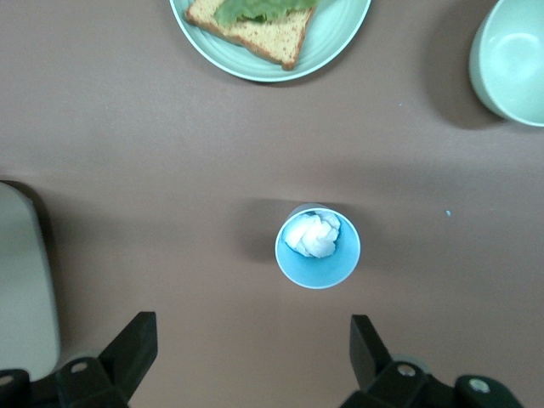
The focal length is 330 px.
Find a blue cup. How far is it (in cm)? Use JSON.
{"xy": [308, 272], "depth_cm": 33.3}
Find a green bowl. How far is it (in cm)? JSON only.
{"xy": [507, 53], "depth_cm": 32.7}
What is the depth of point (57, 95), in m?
0.36
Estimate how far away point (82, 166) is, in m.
0.37
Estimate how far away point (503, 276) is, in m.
0.39
